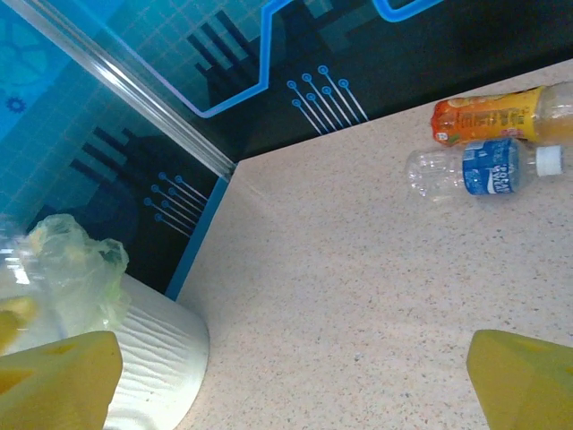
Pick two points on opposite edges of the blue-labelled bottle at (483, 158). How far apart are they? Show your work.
Actual span ~ 5.9 cm
Edges: (482, 140), (487, 193)
Span in the image = sqrt((487 - 482)**2 + (193 - 140)**2) = 53 px
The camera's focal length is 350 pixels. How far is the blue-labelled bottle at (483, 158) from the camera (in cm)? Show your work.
Distance from the camera = focal length * actual span / span in the image = 350 * 5.9 / 53 = 39.0 cm
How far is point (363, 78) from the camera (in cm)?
59.6
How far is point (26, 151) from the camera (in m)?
0.64
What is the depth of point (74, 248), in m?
0.44
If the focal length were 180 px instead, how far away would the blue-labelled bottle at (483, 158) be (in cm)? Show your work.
Distance from the camera = focal length * actual span / span in the image = 180 * 5.9 / 53 = 20.0 cm
